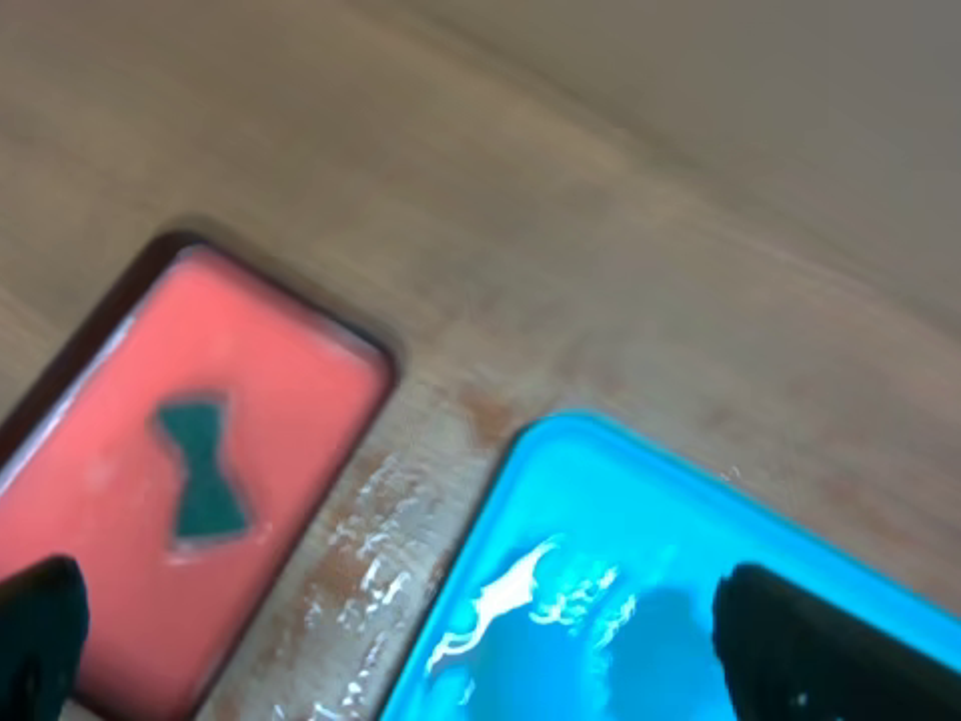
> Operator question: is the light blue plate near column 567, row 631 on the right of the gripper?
yes
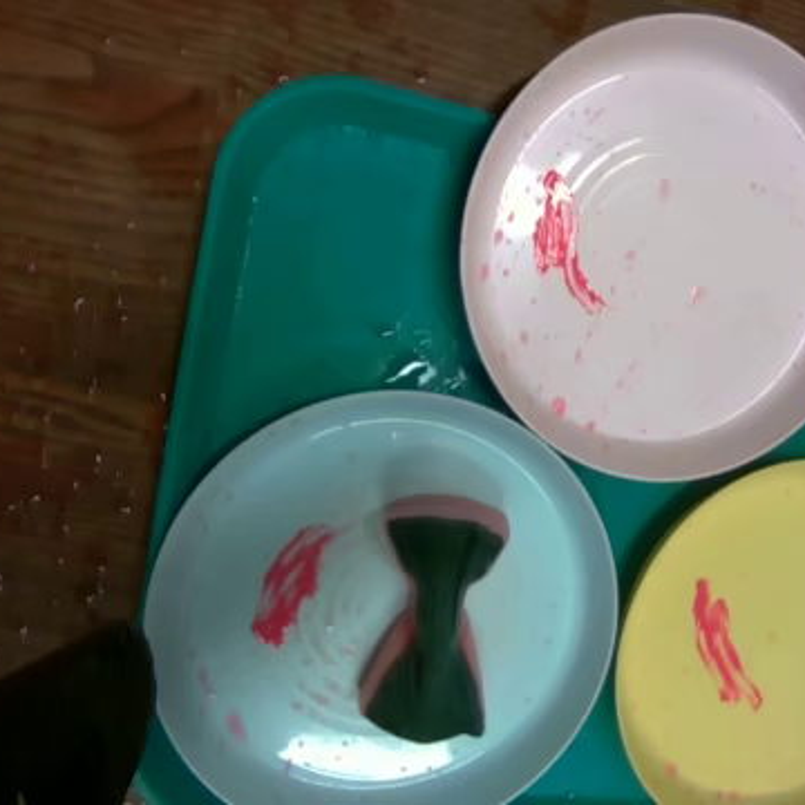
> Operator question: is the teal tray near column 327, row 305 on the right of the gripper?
no
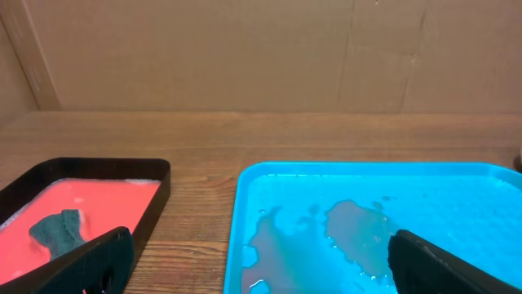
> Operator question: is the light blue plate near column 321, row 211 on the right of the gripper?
yes
